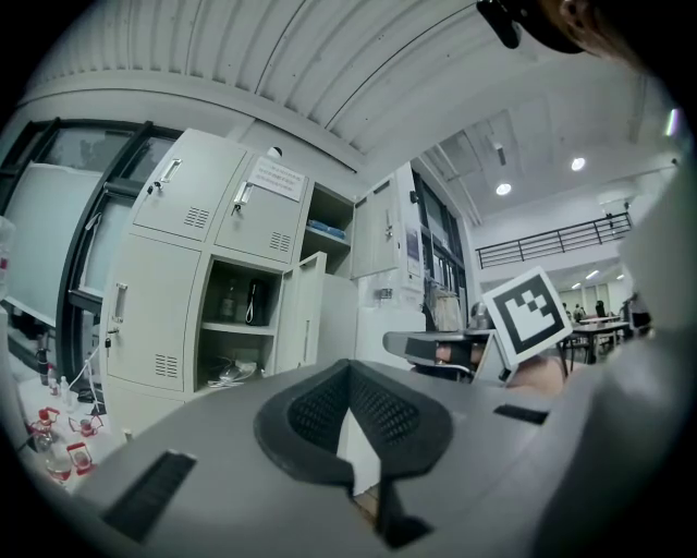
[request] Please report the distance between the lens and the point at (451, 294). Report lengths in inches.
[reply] 92.5 in, roughly.
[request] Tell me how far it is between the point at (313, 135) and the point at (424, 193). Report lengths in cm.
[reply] It comes to 329.5 cm.
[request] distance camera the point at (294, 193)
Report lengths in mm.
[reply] The depth is 620 mm.
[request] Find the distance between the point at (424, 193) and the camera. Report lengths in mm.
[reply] I'd say 3530 mm.
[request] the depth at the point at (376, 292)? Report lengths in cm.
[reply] It's 95.1 cm away.
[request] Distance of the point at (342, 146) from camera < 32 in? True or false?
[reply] false
